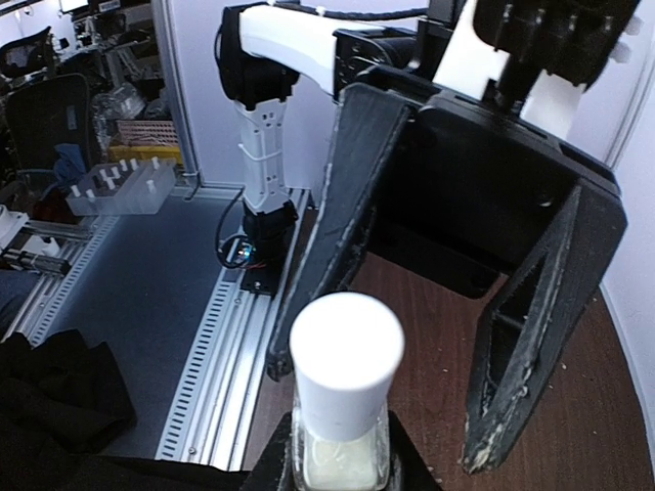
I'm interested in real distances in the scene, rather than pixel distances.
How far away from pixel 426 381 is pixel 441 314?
13.4cm

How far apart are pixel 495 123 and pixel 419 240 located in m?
0.050

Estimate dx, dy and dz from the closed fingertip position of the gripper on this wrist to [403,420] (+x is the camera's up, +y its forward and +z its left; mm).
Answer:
(-206, 365, -103)

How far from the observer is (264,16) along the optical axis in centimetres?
28.2

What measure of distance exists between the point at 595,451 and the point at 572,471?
0.200ft

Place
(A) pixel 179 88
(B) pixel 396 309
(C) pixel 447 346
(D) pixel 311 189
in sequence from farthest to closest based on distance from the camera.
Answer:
(D) pixel 311 189, (A) pixel 179 88, (B) pixel 396 309, (C) pixel 447 346

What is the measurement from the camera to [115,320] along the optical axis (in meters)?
0.549

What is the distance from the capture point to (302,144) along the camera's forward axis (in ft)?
2.482

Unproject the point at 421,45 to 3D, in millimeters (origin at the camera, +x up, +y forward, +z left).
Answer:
(107, 162, -48)

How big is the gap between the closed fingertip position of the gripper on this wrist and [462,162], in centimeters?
8.7

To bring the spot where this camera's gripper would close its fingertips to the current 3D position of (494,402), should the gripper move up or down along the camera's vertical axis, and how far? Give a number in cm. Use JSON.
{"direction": "up", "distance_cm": 2.1}

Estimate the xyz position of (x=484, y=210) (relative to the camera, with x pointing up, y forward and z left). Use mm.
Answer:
(11, 104, -49)

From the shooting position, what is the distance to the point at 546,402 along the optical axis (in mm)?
460

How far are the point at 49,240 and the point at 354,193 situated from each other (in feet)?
3.073

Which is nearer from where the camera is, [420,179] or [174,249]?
[420,179]

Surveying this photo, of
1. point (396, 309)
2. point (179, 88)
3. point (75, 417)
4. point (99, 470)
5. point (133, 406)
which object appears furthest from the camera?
point (179, 88)

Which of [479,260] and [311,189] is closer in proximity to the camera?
[479,260]

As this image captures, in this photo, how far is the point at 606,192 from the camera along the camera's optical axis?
74 mm

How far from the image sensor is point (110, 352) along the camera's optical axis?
499 millimetres

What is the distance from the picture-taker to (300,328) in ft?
0.150

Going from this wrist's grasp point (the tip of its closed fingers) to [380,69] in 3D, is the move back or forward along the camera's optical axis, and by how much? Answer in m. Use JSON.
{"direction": "forward", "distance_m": 0.018}

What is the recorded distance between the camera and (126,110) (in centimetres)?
82.3

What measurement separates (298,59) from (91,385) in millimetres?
548

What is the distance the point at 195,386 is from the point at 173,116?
57.3 centimetres

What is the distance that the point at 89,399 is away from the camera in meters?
0.408

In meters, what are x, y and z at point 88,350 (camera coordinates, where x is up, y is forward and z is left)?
(-0.189, 0.490, 0.431)

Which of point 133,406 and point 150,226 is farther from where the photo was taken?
point 150,226
